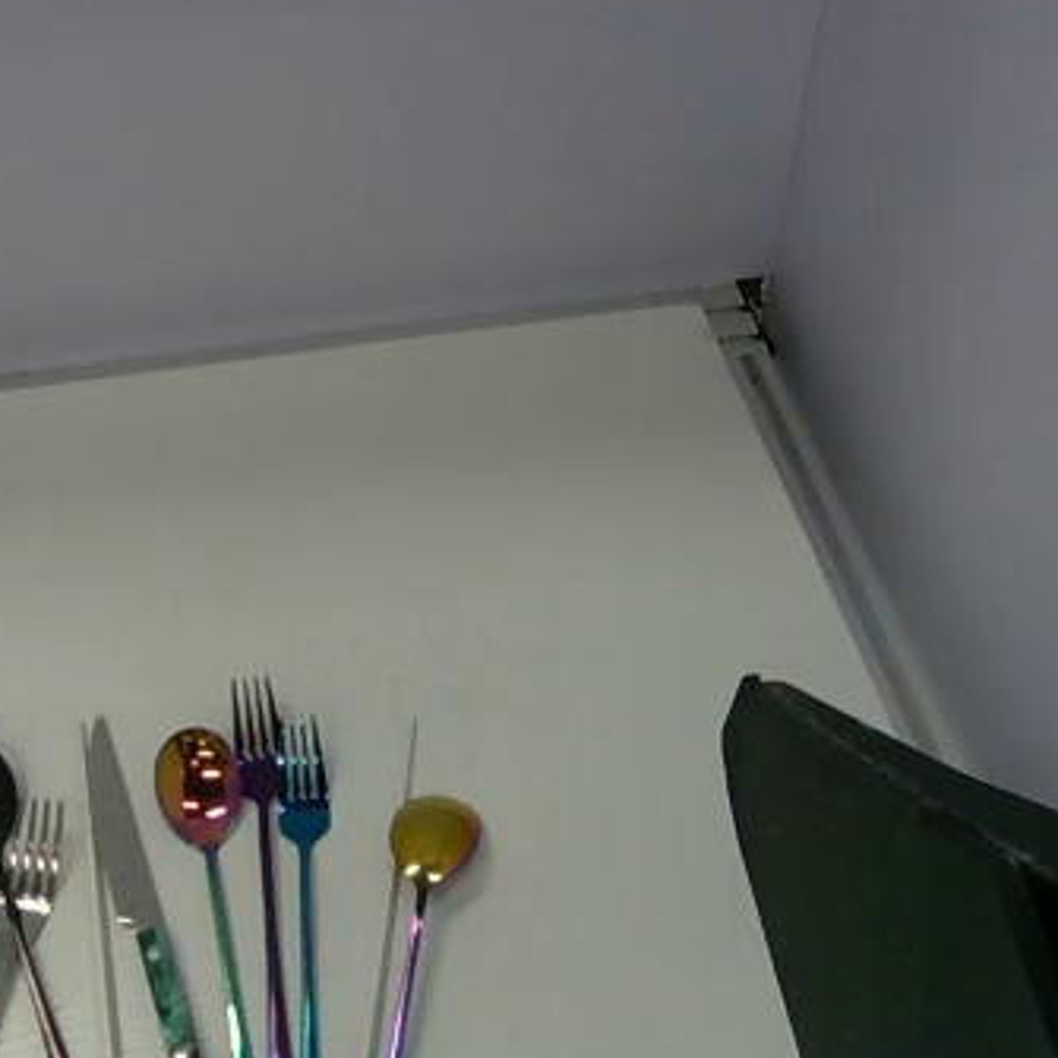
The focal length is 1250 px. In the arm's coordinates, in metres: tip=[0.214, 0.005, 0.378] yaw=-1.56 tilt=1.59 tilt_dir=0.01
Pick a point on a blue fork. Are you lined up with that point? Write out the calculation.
Blue fork: at (301, 949)
Where the gripper would land, going straight down: below the picture
Error right in the picture ≈ -0.055 m
Error up in the picture ≈ 0.136 m
Picture right, in the arm's axes = (cos(yaw), sin(yaw)) = (cos(-1.56), sin(-1.56)) = (0.011, -1.000)
Picture up, in the arm's axes = (-sin(yaw), cos(yaw)) = (1.000, 0.011)
Move = error right × picture right + error up × picture up = -0.055 × (0.011, -1.000) + 0.136 × (1.000, 0.011) = (0.135, 0.056) m
Goal = tip + move = (0.214, 0.005) + (0.135, 0.056) = (0.349, 0.061) m
Distance to move = √(0.135² + 0.056²) = 0.146 m
Lined up (within 0.02 m)? 0.146 ≥ 0.02, so no
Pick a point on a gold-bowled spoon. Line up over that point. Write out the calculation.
Gold-bowled spoon: at (421, 866)
Where the gripper would land, going straight down: below the picture
Error right in the picture ≈ -0.002 m
Error up in the picture ≈ 0.164 m
Picture right, in the arm's axes = (cos(yaw), sin(yaw)) = (cos(-1.56), sin(-1.56)) = (0.011, -1.000)
Picture up, in the arm's axes = (-sin(yaw), cos(yaw)) = (1.000, 0.011)
Move = error right × picture right + error up × picture up = -0.002 × (0.011, -1.000) + 0.164 × (1.000, 0.011) = (0.164, 0.004) m
Goal = tip + move = (0.214, 0.005) + (0.164, 0.004) = (0.378, 0.009) m
Distance to move = √(0.164² + 0.004²) = 0.164 m
Lined up before moving (within 0.02 m)? 0.164 ≥ 0.02, so no
